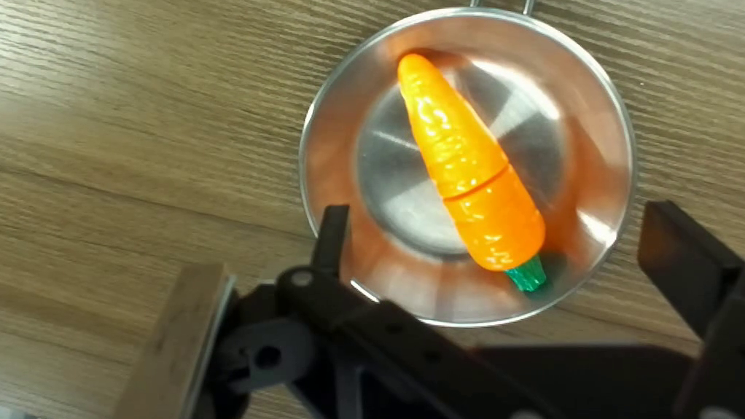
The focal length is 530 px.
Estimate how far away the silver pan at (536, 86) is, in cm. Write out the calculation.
Real span ≈ 13.0 cm
Opposite edges: (300, 178), (609, 78)
Span in the image = sqrt((609 - 300)^2 + (178 - 78)^2) = 325 px
Depth = focal length * real span / span in the image = 530 * 13.0 / 325 = 21.2 cm
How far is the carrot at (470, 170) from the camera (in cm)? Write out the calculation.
Real span ≈ 3.1 cm
Opposite edges: (438, 190), (503, 152)
Span in the image = sqrt((503 - 438)^2 + (190 - 152)^2) = 75 px
Depth = focal length * real span / span in the image = 530 * 3.1 / 75 = 21.9 cm
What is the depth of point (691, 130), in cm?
23.8
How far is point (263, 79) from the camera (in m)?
0.245
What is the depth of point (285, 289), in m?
0.112
